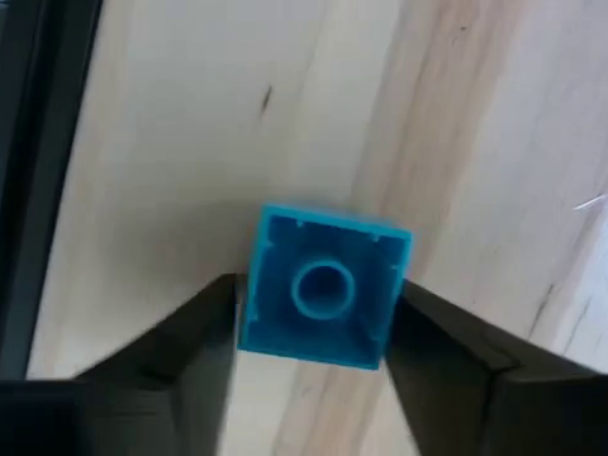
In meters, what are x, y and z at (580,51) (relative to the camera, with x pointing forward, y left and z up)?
(0.107, -0.069, 0.044)

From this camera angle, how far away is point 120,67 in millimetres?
94

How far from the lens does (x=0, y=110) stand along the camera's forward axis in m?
0.091

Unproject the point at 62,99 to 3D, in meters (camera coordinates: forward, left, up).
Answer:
(0.093, 0.057, 0.030)

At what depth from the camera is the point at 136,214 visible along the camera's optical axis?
101 mm

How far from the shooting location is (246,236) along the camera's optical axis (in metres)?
0.105

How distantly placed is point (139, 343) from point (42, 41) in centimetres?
7.4

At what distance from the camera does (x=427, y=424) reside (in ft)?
0.264

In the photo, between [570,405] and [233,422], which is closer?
[570,405]

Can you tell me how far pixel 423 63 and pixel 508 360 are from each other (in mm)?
72

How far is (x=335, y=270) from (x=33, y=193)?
7.6 cm

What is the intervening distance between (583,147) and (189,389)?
113 mm

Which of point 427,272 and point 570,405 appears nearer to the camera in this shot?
point 570,405

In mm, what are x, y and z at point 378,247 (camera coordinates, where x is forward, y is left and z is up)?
(93, -16, -4)

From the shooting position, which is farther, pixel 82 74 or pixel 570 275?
pixel 570 275

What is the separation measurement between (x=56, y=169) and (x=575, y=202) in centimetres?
13.4

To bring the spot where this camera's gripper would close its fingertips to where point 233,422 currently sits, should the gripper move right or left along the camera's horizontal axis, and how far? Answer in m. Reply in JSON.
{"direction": "left", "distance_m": 0.023}

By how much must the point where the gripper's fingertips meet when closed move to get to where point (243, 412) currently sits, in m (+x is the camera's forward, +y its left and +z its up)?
(0.006, 0.020, -0.034)

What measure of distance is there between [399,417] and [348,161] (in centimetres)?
7.5

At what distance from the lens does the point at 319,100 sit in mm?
101

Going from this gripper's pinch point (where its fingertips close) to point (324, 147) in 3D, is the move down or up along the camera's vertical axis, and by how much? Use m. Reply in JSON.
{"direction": "up", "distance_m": 0.038}

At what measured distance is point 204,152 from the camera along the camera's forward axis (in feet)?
0.329

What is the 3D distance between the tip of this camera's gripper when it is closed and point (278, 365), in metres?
0.023

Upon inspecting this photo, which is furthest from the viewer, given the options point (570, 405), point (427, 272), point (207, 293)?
point (427, 272)

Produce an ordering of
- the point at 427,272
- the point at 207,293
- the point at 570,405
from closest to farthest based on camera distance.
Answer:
the point at 570,405, the point at 207,293, the point at 427,272

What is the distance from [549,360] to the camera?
65mm

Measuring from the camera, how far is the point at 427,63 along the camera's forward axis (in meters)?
0.103
